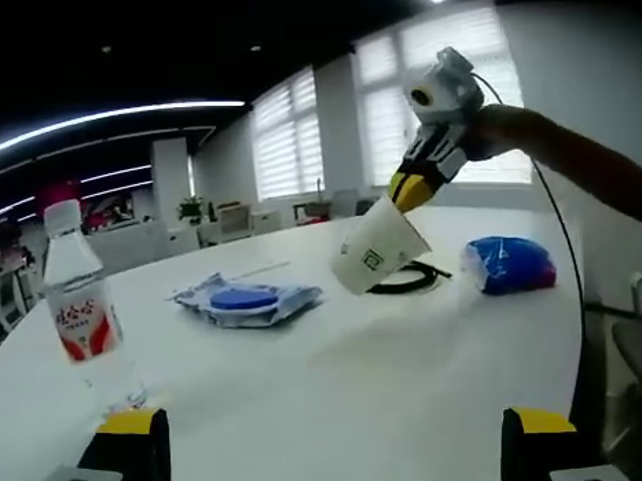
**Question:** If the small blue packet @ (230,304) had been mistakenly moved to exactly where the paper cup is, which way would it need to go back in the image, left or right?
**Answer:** left

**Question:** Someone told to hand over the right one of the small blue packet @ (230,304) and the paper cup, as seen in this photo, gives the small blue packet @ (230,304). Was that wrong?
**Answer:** yes

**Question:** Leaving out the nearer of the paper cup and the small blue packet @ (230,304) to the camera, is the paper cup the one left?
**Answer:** no

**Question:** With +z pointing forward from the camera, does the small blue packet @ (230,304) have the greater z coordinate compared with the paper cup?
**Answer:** yes

